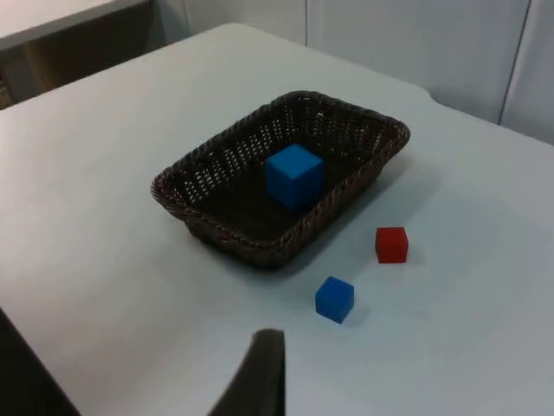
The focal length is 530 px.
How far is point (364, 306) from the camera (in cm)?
53.0
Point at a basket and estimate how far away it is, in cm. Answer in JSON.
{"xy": [212, 190], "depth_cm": 64.9}
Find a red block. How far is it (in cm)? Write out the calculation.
Pixel: (391, 238)
Edge pixels: (392, 227), (392, 263)
Span in the image = 263 - 227 = 36 px
Actual span ~ 3.9 cm
Depth = focal length * actual span / span in the image = 530 * 3.9 / 36 = 57.4 cm
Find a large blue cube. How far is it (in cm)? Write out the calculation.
Pixel: (293, 169)
Edge pixels: (278, 200), (309, 152)
Span in the image = sqrt((309 - 278)**2 + (200 - 152)**2) = 57 px
Actual span ~ 6.8 cm
Depth = focal length * actual span / span in the image = 530 * 6.8 / 57 = 63.2 cm
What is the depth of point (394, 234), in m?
0.567
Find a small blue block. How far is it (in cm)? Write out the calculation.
Pixel: (335, 294)
Edge pixels: (317, 290), (351, 307)
Span in the image = sqrt((351 - 317)**2 + (307 - 290)**2) = 38 px
Actual span ~ 3.8 cm
Depth = focal length * actual span / span in the image = 530 * 3.8 / 38 = 53.0 cm
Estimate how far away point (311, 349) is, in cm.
49.3
